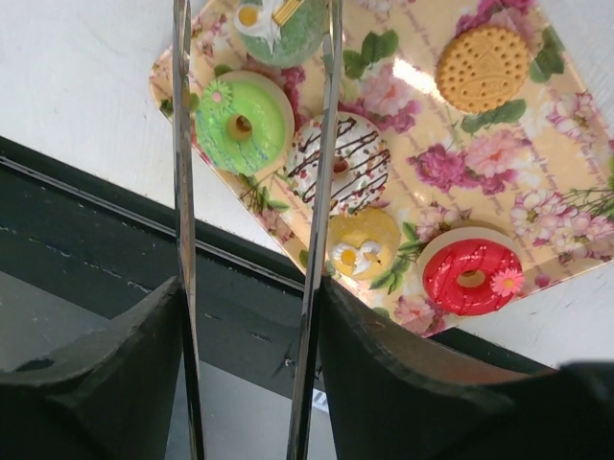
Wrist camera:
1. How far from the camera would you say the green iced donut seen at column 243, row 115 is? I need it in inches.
10.8 in.
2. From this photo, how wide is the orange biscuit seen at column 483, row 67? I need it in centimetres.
4.9 cm.
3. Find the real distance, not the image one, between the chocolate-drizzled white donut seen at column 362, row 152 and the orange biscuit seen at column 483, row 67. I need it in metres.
0.083 m.
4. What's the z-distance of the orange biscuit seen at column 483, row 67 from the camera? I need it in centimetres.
23.9 cm.
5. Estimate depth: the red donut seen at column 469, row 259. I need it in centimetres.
27.7 cm.
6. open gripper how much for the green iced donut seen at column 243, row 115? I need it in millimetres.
66 mm.
